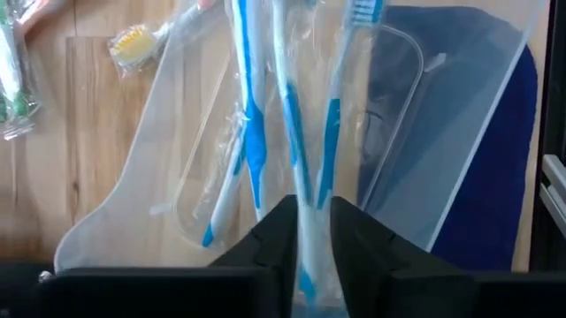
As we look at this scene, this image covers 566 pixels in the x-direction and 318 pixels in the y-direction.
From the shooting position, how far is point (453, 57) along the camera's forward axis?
17.7 centimetres

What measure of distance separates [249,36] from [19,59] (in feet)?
0.567

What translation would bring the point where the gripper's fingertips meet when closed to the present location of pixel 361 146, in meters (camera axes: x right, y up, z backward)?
(0.040, 0.029, -0.077)

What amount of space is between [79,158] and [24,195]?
0.052m

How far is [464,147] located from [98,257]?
0.862 ft

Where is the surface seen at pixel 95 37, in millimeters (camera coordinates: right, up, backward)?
(-134, 88, -200)

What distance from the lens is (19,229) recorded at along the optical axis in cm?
21.0

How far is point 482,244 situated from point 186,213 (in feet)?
0.641

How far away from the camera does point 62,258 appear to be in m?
0.207

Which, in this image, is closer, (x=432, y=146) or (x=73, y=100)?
(x=432, y=146)

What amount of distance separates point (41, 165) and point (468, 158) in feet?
0.966

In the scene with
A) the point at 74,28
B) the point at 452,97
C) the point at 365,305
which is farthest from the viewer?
the point at 74,28

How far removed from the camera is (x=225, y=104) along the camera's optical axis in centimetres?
19.3

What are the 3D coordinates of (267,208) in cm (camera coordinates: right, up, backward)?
(-1.2, -3.1, -19.1)

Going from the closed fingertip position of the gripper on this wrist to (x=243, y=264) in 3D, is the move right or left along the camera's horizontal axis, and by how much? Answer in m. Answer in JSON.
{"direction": "left", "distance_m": 0.019}

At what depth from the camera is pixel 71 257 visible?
0.681 feet

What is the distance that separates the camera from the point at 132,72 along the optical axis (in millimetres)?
198

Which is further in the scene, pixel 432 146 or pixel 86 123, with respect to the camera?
pixel 86 123

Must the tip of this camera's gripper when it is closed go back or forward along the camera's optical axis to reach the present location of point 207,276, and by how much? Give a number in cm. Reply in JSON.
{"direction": "back", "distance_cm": 7.5}

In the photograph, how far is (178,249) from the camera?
201mm

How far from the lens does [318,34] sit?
18.0cm

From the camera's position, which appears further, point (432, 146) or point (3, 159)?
point (3, 159)

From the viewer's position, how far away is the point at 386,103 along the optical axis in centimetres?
18.2

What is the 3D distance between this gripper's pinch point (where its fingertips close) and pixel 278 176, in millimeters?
78

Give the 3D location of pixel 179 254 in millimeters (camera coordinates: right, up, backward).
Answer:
(-74, -66, -201)

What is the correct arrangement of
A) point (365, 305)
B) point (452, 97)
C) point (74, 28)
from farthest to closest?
point (74, 28), point (452, 97), point (365, 305)

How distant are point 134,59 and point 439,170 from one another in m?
0.217
